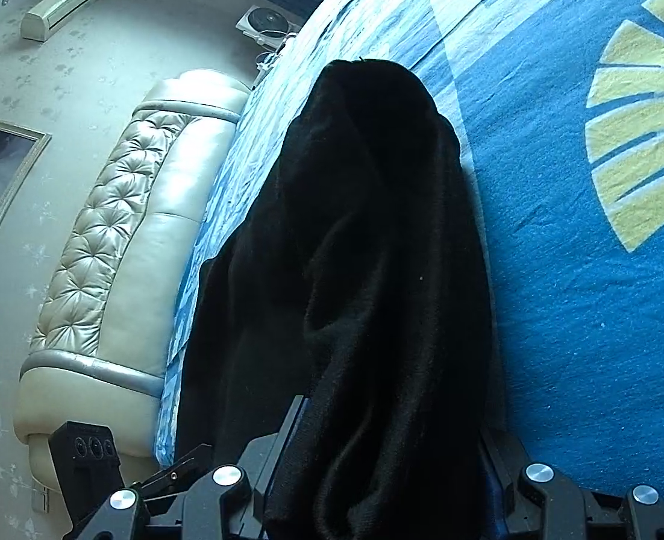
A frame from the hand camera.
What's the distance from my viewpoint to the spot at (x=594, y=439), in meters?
0.068 m

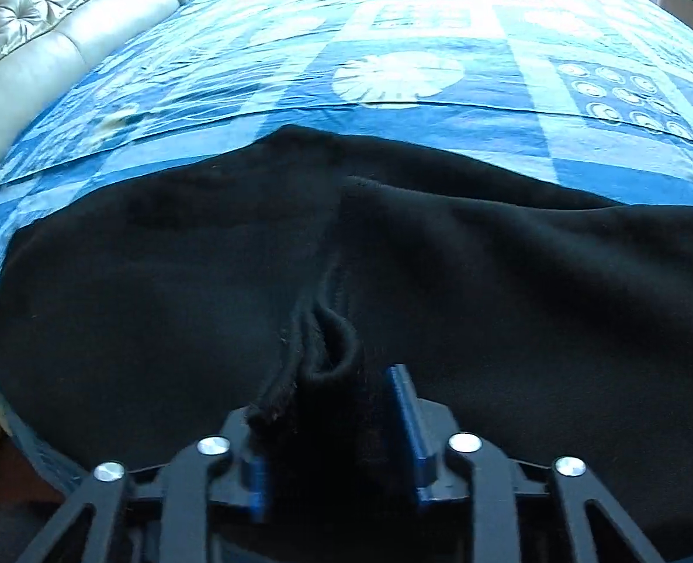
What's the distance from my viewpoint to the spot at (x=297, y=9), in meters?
0.563 m

